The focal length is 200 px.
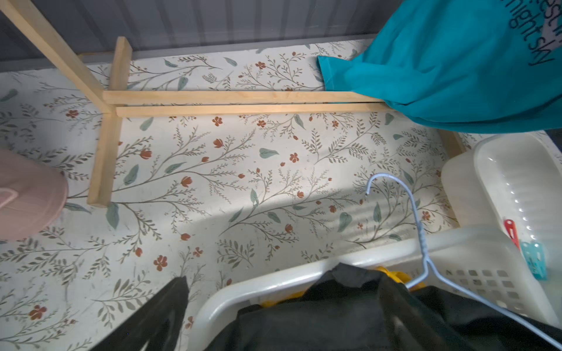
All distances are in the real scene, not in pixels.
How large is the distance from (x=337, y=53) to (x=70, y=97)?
48.6cm

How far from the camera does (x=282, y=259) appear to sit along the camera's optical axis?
276 mm

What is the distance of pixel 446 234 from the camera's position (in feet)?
0.697

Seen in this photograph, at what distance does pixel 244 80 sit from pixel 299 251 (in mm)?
296

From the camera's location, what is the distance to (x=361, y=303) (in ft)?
0.531

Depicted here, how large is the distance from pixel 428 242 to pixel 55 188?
1.440 ft

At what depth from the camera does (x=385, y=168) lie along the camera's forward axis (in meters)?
0.354

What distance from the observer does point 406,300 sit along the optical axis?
0.076 m

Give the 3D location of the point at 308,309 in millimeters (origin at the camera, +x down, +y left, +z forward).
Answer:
(100, -22, 157)

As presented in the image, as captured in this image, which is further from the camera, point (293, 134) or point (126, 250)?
point (293, 134)

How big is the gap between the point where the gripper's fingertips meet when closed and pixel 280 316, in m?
0.075

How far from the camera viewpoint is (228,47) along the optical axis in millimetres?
397

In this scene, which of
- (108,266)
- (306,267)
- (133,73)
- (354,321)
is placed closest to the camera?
(354,321)

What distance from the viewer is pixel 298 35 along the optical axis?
45.0cm

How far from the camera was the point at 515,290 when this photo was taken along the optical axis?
0.706ft

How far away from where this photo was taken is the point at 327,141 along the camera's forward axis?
35.3cm

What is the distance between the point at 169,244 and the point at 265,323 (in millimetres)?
177

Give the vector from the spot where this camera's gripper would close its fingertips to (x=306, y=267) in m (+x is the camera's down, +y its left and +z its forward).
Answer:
(0.028, -0.022, 0.083)

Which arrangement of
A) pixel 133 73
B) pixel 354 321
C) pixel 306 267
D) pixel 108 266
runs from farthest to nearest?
pixel 133 73
pixel 108 266
pixel 306 267
pixel 354 321

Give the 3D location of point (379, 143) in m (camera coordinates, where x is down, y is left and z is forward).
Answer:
(-0.056, -0.185, 0.371)

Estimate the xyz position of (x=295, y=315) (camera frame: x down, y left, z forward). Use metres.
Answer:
(0.101, -0.011, 0.152)

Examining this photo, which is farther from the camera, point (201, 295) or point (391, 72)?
point (391, 72)

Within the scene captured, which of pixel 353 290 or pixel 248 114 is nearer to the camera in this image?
pixel 353 290

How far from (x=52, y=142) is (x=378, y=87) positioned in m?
0.499

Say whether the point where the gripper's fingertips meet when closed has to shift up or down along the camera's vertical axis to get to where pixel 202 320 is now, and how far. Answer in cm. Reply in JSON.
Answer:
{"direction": "down", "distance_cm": 5.7}

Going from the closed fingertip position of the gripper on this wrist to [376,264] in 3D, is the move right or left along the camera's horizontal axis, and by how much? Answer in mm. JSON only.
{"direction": "right", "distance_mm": 93}

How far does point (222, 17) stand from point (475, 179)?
485 mm
